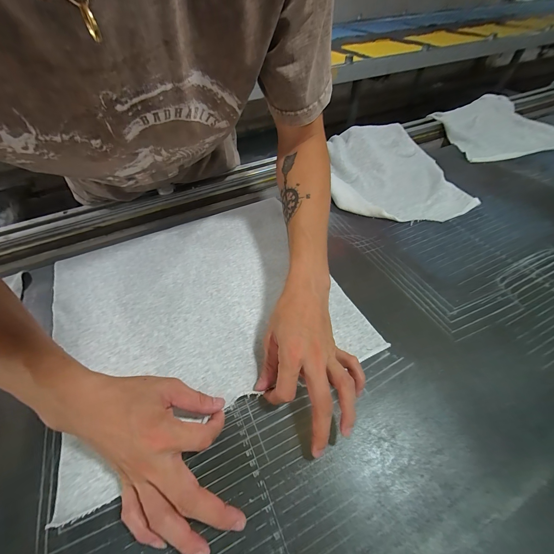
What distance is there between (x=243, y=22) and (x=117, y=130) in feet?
0.500

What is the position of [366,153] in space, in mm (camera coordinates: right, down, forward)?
(232, -317, 661)

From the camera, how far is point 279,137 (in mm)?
394

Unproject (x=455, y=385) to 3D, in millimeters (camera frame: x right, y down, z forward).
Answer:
(220, 133, 316)

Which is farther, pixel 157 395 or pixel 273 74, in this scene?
pixel 273 74

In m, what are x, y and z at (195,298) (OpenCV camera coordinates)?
(-0.128, 0.033, 0.402)

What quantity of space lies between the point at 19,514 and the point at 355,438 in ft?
1.114

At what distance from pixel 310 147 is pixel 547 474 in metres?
0.447

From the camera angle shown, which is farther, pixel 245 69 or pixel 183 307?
pixel 183 307

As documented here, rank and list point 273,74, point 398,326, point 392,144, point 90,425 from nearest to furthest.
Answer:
point 90,425
point 273,74
point 398,326
point 392,144

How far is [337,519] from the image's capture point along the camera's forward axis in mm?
234

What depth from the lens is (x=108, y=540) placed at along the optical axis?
0.762 feet

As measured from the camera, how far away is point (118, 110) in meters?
0.234

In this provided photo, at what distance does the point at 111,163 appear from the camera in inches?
11.72

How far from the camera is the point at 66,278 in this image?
439mm

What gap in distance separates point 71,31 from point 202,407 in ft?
1.069

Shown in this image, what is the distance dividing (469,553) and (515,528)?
0.051 meters

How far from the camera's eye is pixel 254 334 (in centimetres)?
35.7

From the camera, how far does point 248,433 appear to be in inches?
11.11

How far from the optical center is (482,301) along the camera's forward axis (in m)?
0.382

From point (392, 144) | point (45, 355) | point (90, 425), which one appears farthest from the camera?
point (392, 144)

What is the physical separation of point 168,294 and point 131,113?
0.821 feet
